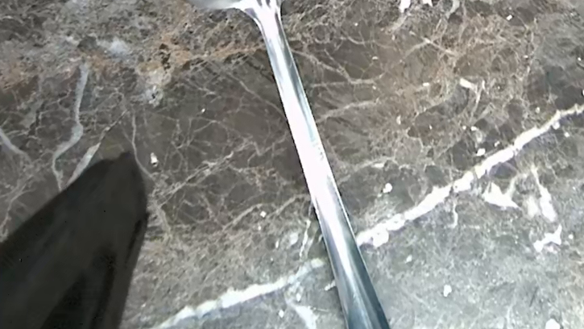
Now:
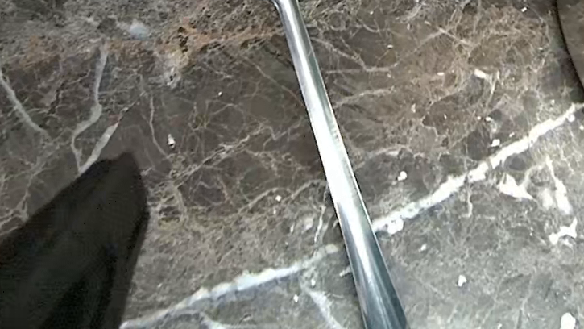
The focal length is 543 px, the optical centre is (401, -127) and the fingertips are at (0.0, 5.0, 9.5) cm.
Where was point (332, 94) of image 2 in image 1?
[316, 108]
